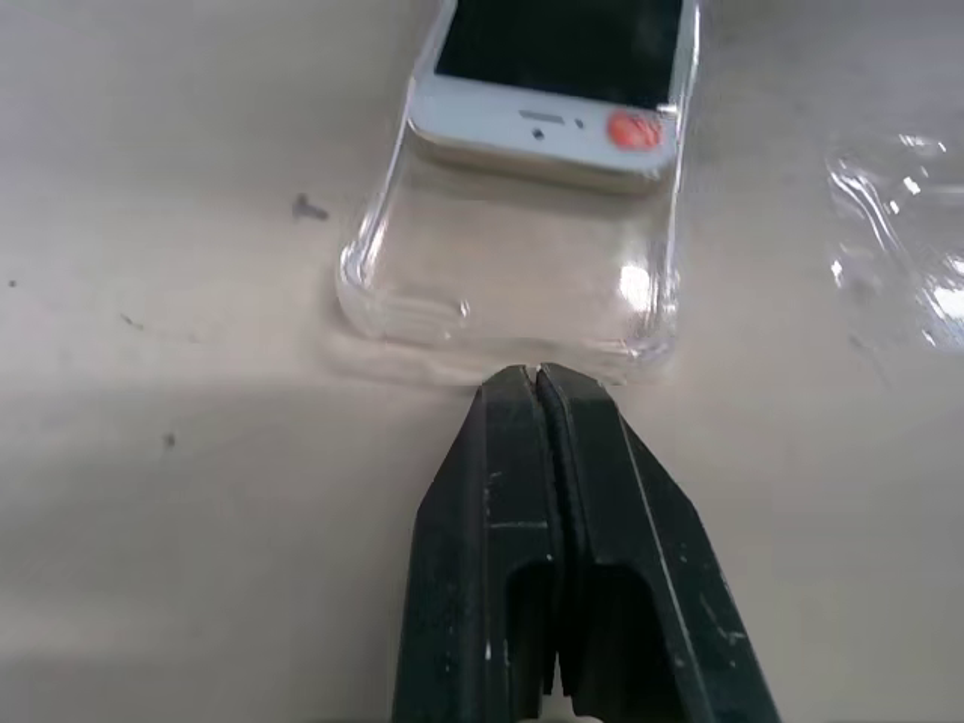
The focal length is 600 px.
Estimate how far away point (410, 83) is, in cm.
12.4
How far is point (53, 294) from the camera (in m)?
0.107
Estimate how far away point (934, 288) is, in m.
0.114
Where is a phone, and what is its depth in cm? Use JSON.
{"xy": [567, 91], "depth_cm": 12.0}
